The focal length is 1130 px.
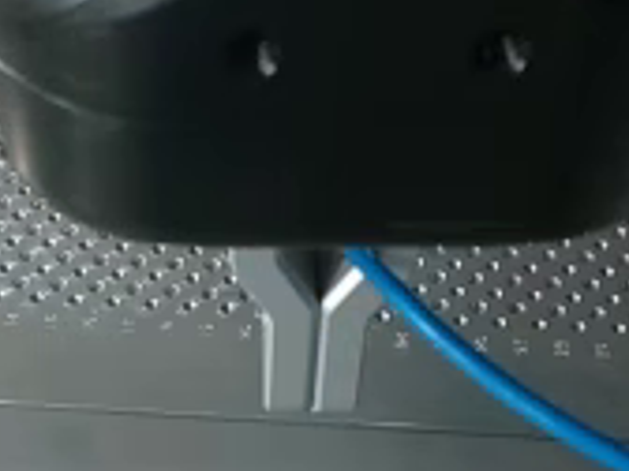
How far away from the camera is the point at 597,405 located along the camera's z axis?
0.558m

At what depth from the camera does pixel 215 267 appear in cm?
60.6

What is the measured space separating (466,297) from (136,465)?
0.651ft

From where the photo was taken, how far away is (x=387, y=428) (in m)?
0.540

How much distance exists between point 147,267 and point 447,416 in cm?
17.7

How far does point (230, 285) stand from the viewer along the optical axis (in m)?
0.595

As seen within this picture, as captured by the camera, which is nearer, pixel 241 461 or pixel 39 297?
pixel 241 461

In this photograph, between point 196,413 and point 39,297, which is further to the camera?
point 39,297

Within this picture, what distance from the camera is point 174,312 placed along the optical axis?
58.0 cm

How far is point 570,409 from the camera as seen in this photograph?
554 mm

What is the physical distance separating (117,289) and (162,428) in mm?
92

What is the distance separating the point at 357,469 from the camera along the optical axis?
52.0 centimetres

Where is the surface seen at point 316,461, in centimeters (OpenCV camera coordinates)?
(0.1, 10.5, 52.2)

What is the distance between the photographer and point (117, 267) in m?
0.600

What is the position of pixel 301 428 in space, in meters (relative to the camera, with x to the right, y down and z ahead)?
(-0.006, 0.091, 0.535)
